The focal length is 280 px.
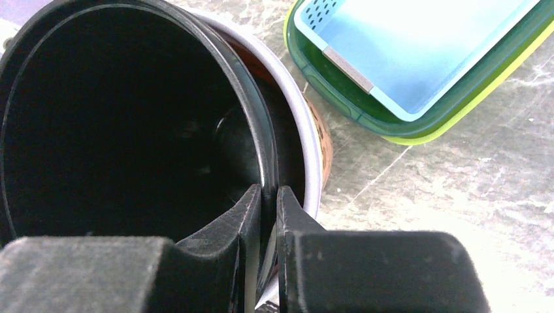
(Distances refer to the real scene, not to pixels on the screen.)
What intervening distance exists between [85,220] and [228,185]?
13.7 centimetres

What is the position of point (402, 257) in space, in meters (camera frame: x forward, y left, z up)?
(0.032, -0.014, -0.012)

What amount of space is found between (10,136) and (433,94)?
46.8 centimetres

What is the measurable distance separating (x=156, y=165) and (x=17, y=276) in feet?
0.925

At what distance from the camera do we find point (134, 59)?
0.234m

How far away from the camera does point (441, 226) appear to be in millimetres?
436

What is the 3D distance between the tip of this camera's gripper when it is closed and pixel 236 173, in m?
0.171

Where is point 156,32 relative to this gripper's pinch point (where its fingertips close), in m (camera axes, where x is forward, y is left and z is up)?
(0.058, 0.087, 0.109)

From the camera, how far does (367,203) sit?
458 millimetres

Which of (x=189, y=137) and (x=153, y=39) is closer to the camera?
(x=153, y=39)

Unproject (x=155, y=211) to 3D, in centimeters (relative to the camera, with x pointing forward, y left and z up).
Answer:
(27.7, 12.5, -5.5)

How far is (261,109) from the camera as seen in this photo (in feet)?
0.478

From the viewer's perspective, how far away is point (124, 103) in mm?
264

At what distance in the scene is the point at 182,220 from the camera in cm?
28.1

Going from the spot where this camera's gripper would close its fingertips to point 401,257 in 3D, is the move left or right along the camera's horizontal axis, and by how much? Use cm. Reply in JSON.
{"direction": "right", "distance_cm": 1.9}

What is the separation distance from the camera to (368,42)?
0.435 m

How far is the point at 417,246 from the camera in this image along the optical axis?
0.033 metres

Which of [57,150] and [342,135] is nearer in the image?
[57,150]

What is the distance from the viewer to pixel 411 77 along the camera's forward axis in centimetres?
42.0

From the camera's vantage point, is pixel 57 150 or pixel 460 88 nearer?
pixel 57 150

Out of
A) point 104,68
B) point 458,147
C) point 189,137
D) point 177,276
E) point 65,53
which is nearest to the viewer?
point 177,276

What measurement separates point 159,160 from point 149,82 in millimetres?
82

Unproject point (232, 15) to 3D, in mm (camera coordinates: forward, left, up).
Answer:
(509, 89, 252)

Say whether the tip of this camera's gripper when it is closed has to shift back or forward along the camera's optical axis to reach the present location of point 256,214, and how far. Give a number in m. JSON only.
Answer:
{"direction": "back", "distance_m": 0.029}

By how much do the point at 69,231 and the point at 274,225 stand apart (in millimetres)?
201

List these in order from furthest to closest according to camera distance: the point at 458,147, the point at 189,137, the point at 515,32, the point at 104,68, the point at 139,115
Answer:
1. the point at 458,147
2. the point at 515,32
3. the point at 189,137
4. the point at 139,115
5. the point at 104,68

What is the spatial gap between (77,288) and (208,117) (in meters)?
0.294
